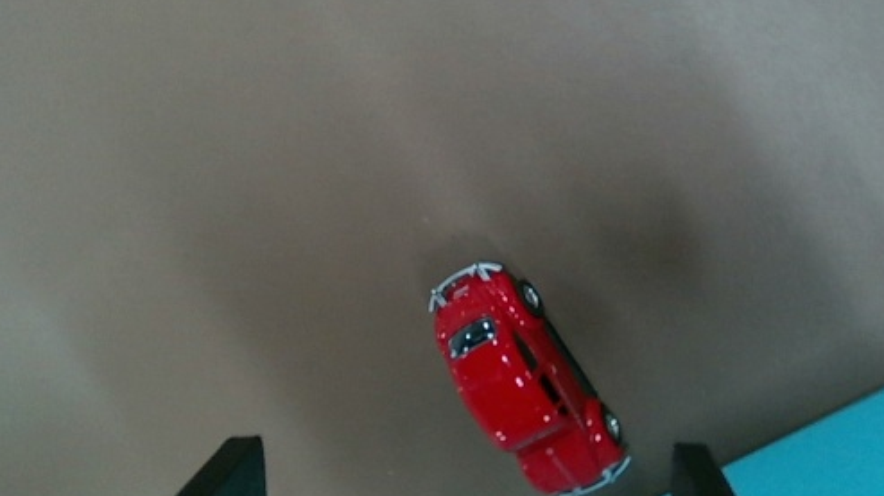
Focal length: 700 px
In order to align with the toy @ (x=522, y=384), should the arm translate left or right?
(A) right
(B) left

(A) right

Along the approach axis only, how far from the fingertips to the toy @ (x=522, y=384)?
(A) 16.7 centimeters
(B) 23.4 centimeters
(C) 11.9 centimeters
(D) 8.4 centimeters

(C) 11.9 centimeters

